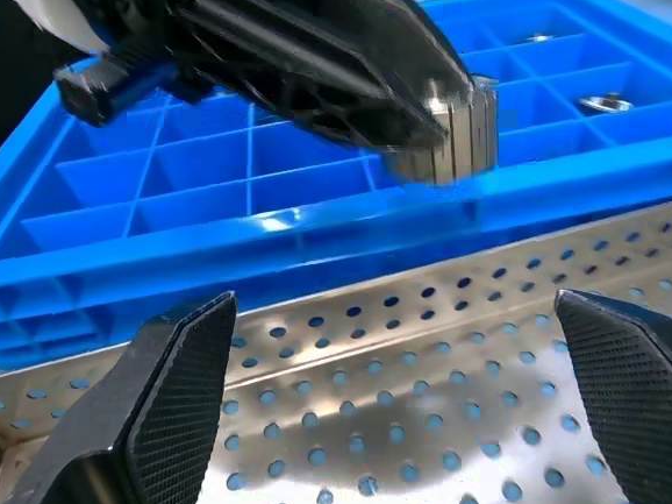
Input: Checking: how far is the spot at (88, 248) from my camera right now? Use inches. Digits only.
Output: 6.7
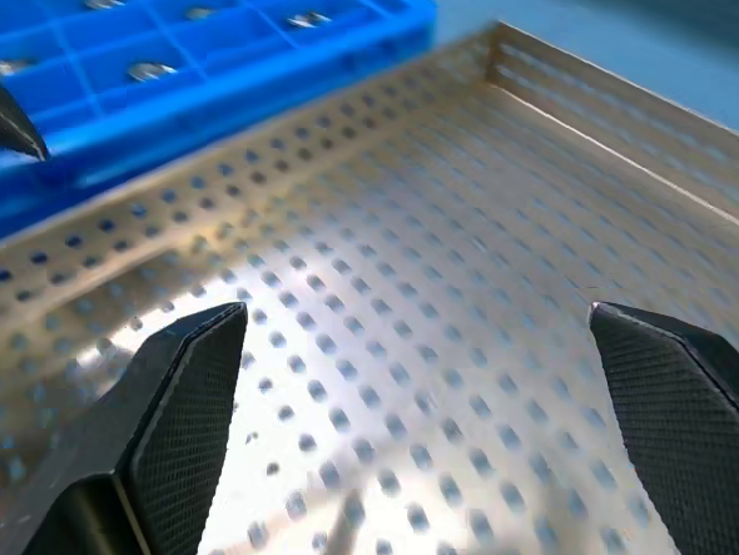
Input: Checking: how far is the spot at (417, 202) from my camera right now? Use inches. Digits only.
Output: 10.2
